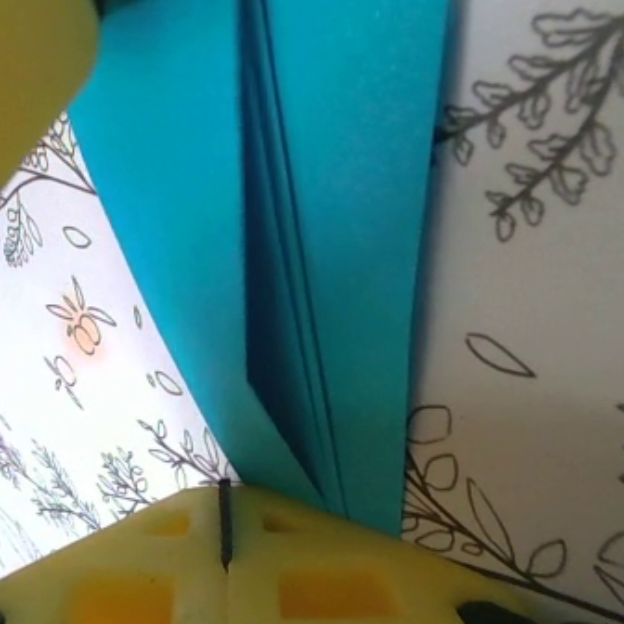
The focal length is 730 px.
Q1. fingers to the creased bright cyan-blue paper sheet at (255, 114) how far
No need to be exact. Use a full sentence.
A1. From the end effector fingertips to the creased bright cyan-blue paper sheet at (255, 114) it is 0.06 metres.

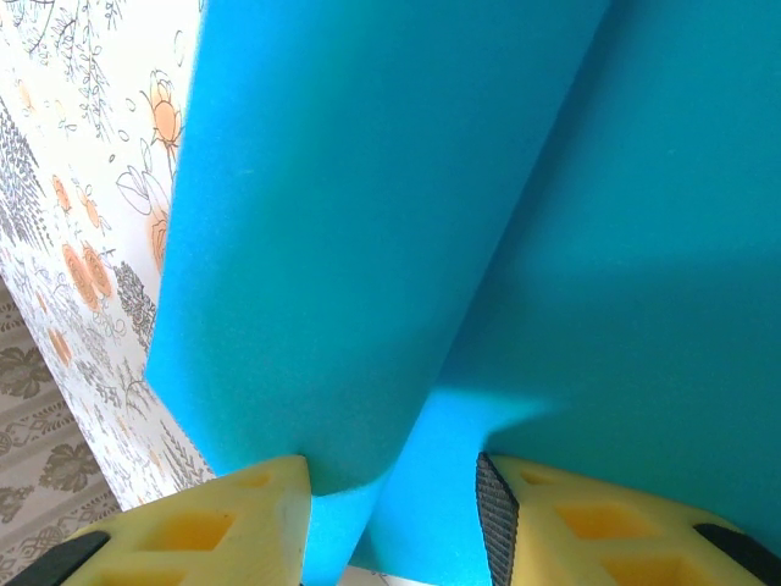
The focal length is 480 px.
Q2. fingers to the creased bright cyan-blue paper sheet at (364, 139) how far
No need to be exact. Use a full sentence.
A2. From the end effector fingertips to the creased bright cyan-blue paper sheet at (364, 139) it is 0.06 metres.

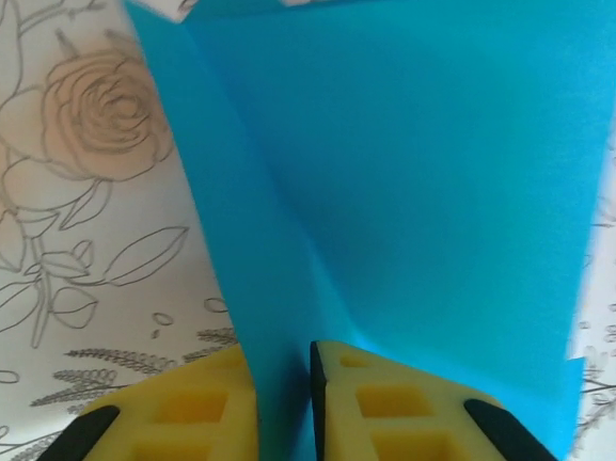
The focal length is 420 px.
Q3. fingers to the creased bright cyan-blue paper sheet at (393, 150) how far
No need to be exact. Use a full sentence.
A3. From the end effector fingertips to the creased bright cyan-blue paper sheet at (393, 150) it is 0.05 metres.

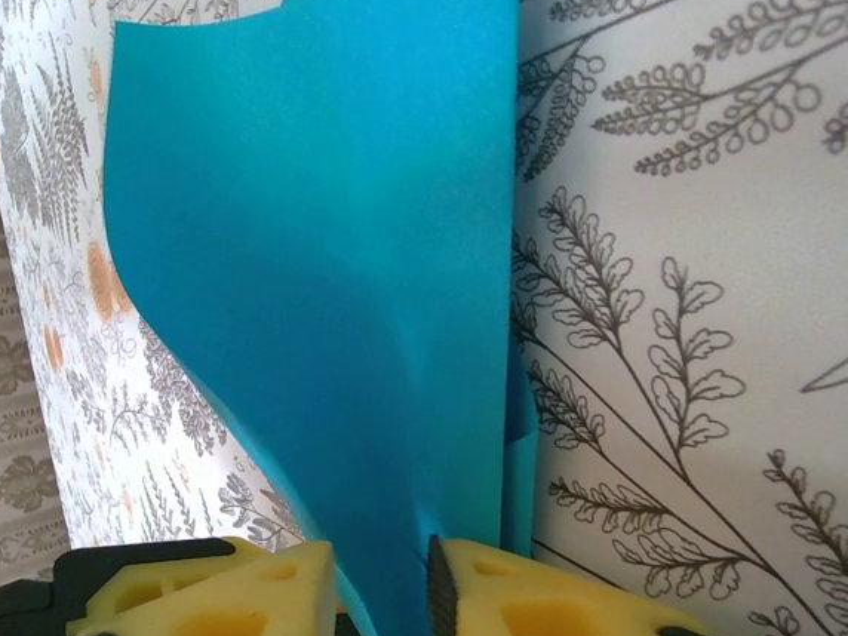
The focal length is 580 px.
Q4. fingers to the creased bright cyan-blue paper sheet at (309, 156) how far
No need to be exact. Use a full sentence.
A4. From the end effector fingertips to the creased bright cyan-blue paper sheet at (309, 156) it is 0.07 metres.

